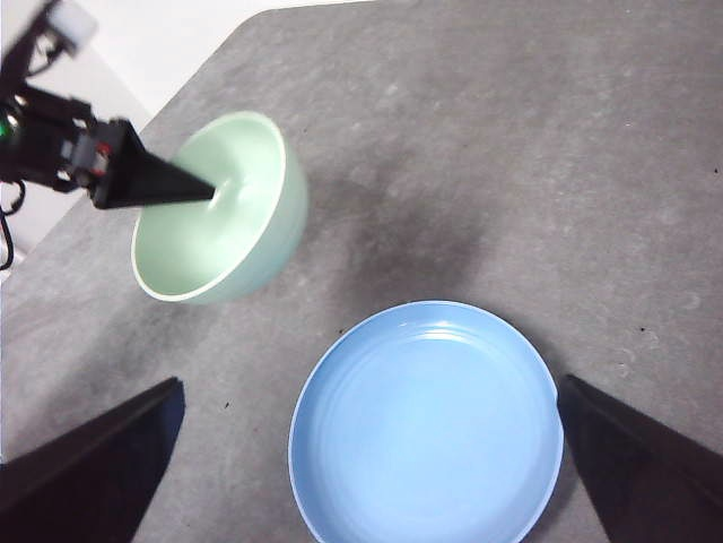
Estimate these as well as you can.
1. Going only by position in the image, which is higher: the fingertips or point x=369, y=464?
the fingertips
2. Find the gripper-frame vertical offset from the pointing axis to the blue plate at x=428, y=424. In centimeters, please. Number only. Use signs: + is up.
-17.2
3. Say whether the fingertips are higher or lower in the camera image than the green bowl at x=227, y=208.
lower
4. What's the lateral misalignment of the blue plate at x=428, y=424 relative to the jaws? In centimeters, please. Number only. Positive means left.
-4.3
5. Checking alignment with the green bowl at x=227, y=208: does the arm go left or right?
left
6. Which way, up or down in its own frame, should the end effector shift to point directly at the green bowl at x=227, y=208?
down
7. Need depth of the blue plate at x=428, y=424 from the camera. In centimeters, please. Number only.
37.8
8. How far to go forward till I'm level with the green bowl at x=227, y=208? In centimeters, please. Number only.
29.3
